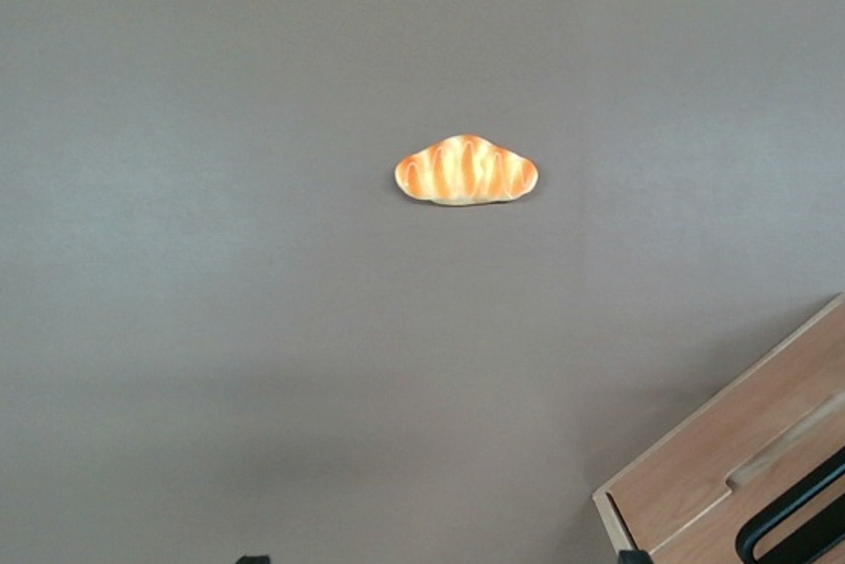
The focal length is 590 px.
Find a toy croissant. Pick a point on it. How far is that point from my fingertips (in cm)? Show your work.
Where the fingertips would meet: at (441, 535), depth ≈ 16.3 cm
Toy croissant: at (461, 171), depth ≈ 56.2 cm
Ahead = object depth − fingertip depth = 56.2 − 16.3 = 39.9 cm
Right of the fingertips ≈ -1.0 cm
Down from the fingertips ≈ -22.1 cm
Distance = √(ahead² + right² + down²) = √(39.9² + (-1.0)² + (-22.1)²) = 45.6 cm
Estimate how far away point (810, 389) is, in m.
0.495
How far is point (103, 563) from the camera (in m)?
0.640
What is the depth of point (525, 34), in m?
0.568
